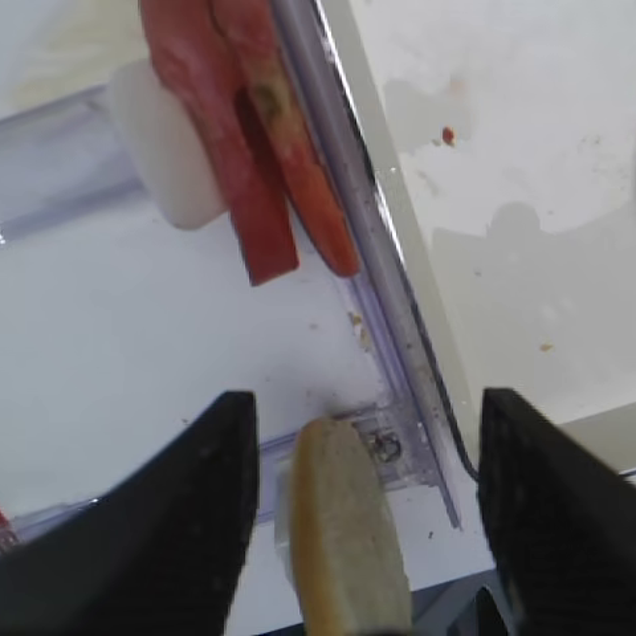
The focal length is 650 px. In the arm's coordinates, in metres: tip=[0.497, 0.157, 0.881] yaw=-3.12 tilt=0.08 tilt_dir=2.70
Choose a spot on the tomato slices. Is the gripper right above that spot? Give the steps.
Tomato slices: at (252, 146)
Where the gripper would land: (344, 244)
Error right in the picture ≈ -0.023 m
Error up in the picture ≈ 0.045 m
Picture right, in the arm's axes = (cos(yaw), sin(yaw)) = (cos(-3.12), sin(-3.12)) = (-1.000, -0.022)
Picture up, in the arm's axes = (-sin(yaw), cos(yaw)) = (0.022, -1.000)
Move = error right * picture right + error up * picture up = -0.023 * (-1.000, -0.022) + 0.045 * (0.022, -1.000) = (0.024, -0.044) m
Target = tip + move = (0.497, 0.157) + (0.024, -0.044) = (0.521, 0.113) m
Length of the move = sqrt(0.024^2 + (-0.044)^2) = 0.050 m
Lined up (within 0.02 m)? 0.050 >= 0.02, so no
